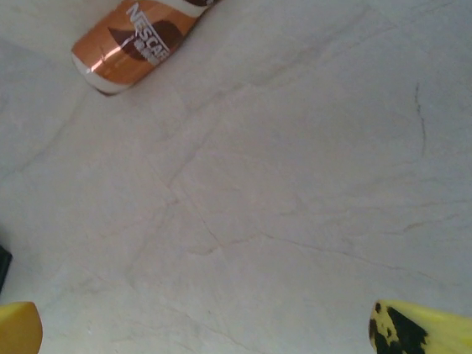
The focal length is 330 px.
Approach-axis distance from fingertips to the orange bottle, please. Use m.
0.234 m
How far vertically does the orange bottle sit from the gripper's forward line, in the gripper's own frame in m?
up by 0.068 m
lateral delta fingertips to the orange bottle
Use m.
left by 0.054 m
